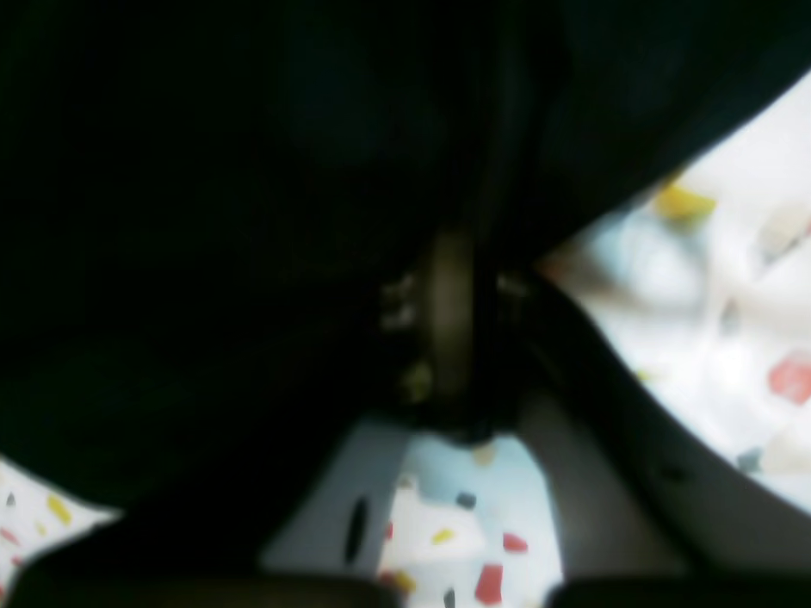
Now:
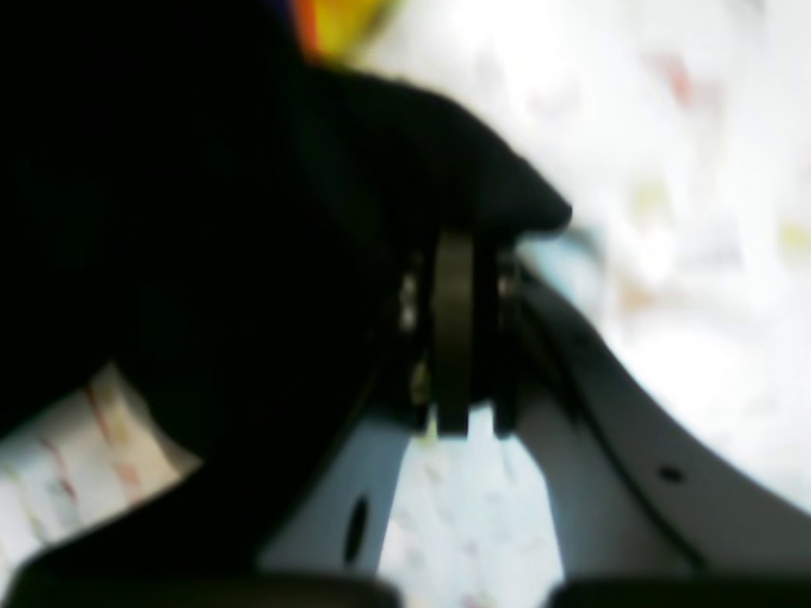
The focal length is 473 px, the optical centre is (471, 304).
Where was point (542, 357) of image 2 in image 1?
on the gripper
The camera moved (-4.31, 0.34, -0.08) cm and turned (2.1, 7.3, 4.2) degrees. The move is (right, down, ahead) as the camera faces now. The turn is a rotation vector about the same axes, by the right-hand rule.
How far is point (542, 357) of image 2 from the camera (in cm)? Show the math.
In image 1: it moves with the camera, so can't triangulate
Depth ~ 8.0 cm
